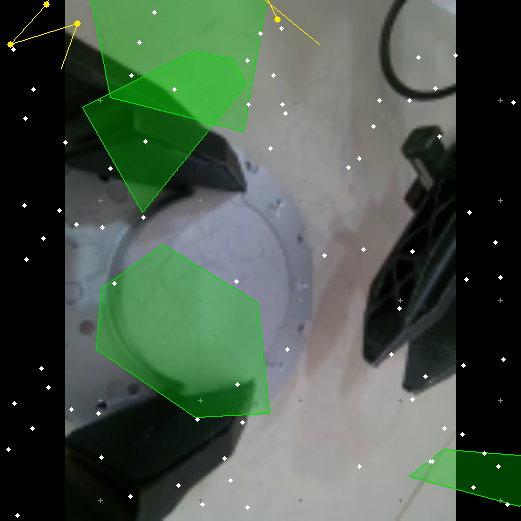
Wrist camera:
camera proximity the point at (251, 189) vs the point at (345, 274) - The point at (251, 189)
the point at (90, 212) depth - 3.0 in
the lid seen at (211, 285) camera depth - 3.7 in
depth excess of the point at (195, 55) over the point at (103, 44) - 0.8 in
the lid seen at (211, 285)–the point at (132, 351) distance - 1.1 in
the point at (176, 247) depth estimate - 3.4 in
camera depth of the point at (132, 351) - 3.2 in
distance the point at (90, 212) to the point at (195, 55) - 3.2 in
